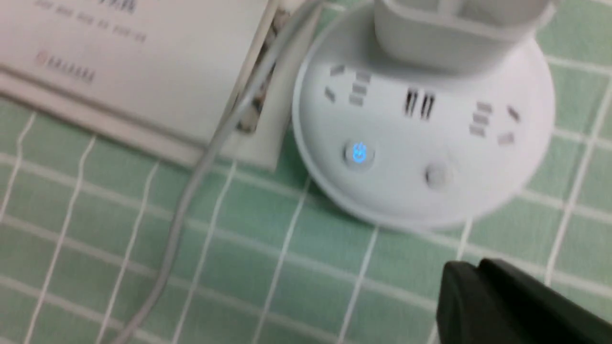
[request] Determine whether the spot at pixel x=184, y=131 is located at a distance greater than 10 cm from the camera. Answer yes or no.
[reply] yes
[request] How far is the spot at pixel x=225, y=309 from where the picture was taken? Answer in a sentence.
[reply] The camera is separated from the spot at pixel x=225, y=309 by 26.4 cm.
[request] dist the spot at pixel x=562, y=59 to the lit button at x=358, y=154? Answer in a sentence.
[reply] As the crow flies, the spot at pixel x=562, y=59 to the lit button at x=358, y=154 is 13.1 cm.
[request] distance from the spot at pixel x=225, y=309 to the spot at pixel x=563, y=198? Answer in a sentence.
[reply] The distance separating the spot at pixel x=225, y=309 and the spot at pixel x=563, y=198 is roughly 20.6 cm.
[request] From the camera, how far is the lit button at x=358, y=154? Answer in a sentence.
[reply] By my estimate, the lit button at x=358, y=154 is 22.6 cm from the camera.
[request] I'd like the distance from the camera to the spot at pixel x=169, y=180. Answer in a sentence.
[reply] The estimated depth of the spot at pixel x=169, y=180 from the camera is 27.2 cm.
